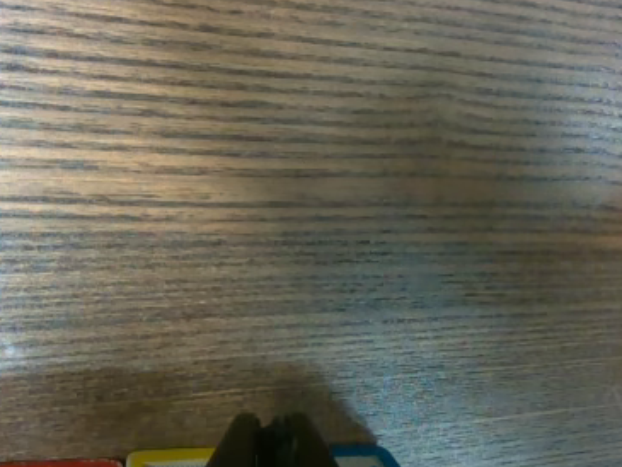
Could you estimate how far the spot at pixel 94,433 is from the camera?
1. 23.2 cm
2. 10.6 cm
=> 2
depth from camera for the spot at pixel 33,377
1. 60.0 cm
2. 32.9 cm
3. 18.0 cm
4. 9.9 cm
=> 4
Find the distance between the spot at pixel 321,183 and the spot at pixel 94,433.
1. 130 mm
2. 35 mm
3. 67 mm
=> 3
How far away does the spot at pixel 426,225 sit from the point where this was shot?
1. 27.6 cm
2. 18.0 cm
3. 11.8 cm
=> 3
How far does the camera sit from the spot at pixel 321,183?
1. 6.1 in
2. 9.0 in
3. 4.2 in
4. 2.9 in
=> 3
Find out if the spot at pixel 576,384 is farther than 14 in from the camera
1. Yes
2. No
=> 2
